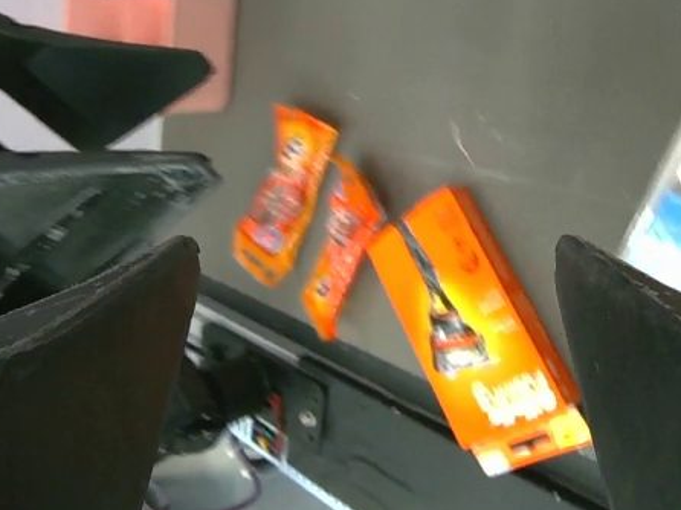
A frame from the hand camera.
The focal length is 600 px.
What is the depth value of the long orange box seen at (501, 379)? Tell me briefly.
Somewhere near 17 inches.
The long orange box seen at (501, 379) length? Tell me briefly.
8 inches, roughly.
